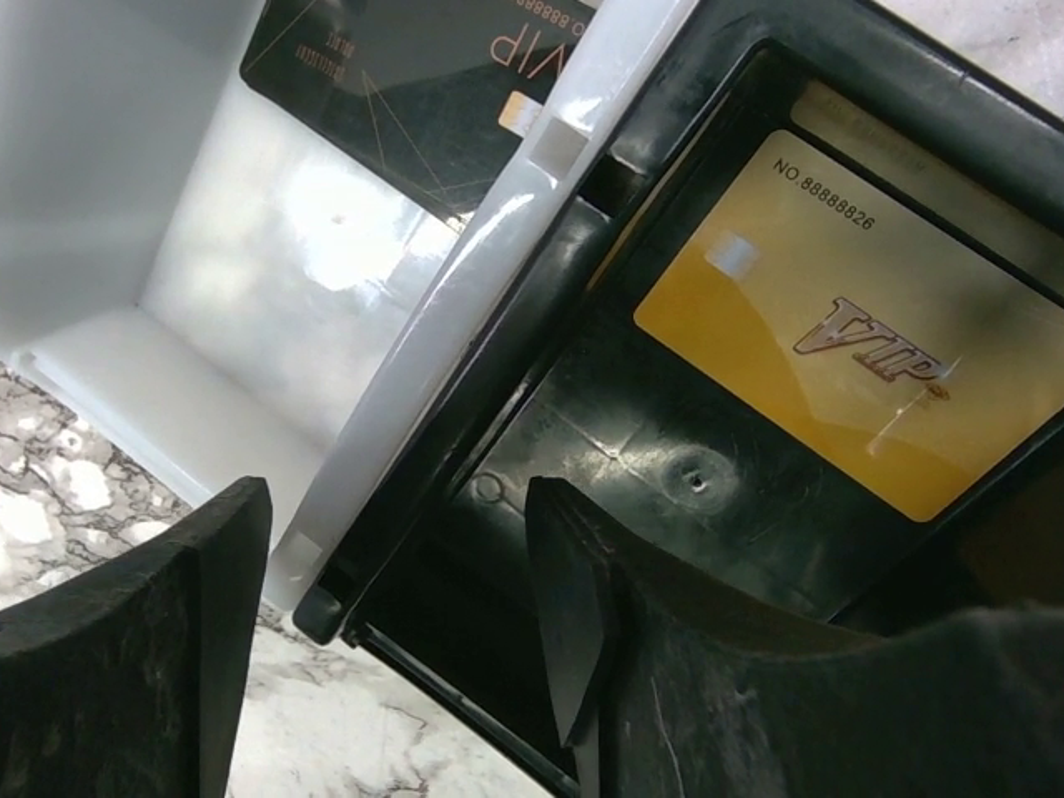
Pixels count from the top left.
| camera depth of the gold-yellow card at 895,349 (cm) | 16 |
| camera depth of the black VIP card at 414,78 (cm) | 18 |
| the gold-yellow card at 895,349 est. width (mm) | 54 |
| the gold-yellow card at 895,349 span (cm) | 9 |
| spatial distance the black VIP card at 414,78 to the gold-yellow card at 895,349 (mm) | 131 |
